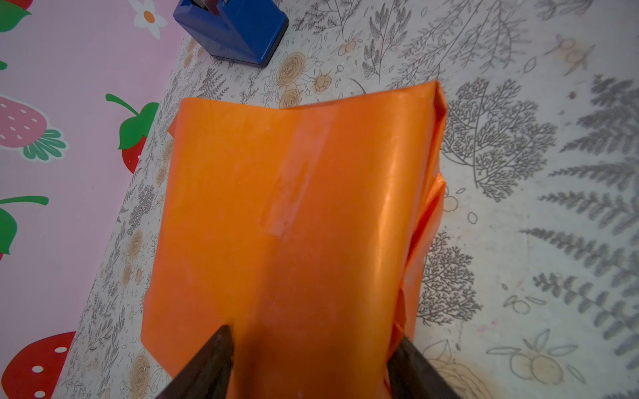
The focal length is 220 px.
You point straight at the blue plastic tape dispenser after moving 0.07 metres left and 0.14 metres up.
The gap from the gripper tips to the glossy bright orange paper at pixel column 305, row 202 is around 0.05 metres.
Along the gripper's pointing direction, the blue plastic tape dispenser lies ahead of the fingertips by 0.23 metres.
